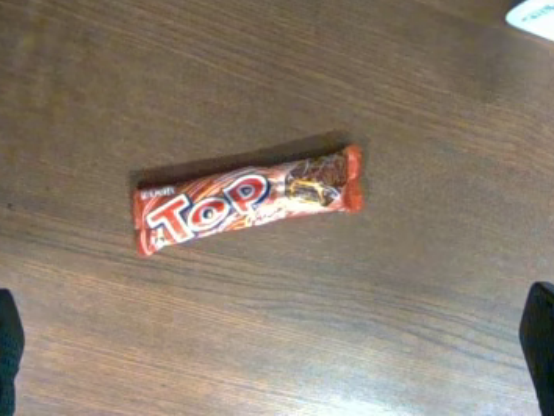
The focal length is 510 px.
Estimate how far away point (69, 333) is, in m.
0.379
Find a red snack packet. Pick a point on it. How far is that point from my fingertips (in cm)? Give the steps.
Where the fingertips would meet: pixel (270, 316), depth ≈ 9.5 cm
Red snack packet: pixel (230, 202), depth ≈ 38.2 cm
Forward = object depth - fingertip depth = 38.2 - 9.5 = 28.7 cm
Right of the fingertips ≈ -3.3 cm
Down from the fingertips ≈ 1.6 cm
Straight-line distance = √(forward² + right² + down²) = √(28.7² + (-3.3)² + 1.6²) = 28.9 cm
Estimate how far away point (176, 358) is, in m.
0.391
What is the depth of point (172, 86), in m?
0.391
